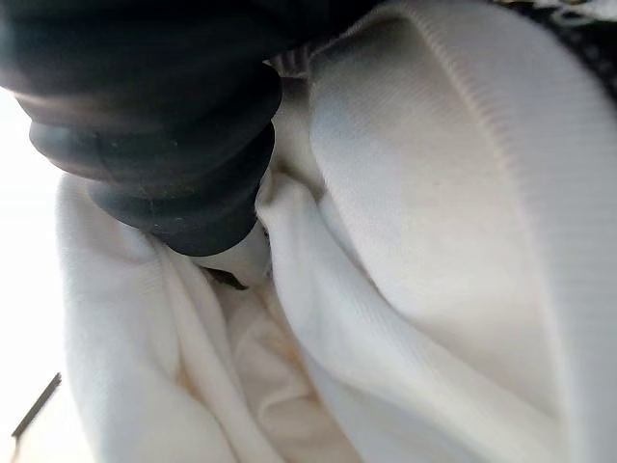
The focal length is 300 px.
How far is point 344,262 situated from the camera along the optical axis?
7.0cm

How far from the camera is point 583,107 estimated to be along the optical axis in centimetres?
4.4

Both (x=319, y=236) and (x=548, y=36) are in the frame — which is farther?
(x=319, y=236)

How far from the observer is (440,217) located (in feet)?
0.198

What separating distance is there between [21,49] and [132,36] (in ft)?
0.059

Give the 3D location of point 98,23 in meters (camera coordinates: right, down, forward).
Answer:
(-0.028, -0.032, 0.043)

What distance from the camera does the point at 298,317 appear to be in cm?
7.7

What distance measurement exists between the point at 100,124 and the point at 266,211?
0.038 metres

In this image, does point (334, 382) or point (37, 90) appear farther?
point (334, 382)

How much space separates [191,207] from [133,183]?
15 mm

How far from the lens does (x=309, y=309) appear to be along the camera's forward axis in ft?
0.246

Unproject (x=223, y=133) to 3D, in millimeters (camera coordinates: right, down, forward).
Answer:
(-15, -23, 62)

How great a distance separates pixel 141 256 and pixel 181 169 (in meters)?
0.025

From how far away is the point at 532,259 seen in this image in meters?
0.051

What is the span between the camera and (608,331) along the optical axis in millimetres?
48

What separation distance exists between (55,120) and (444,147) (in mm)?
78

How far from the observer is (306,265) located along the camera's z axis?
0.073m

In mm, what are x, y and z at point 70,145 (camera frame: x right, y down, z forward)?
(-49, -22, 65)

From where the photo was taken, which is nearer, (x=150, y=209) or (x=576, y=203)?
(x=576, y=203)

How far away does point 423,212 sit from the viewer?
62 millimetres
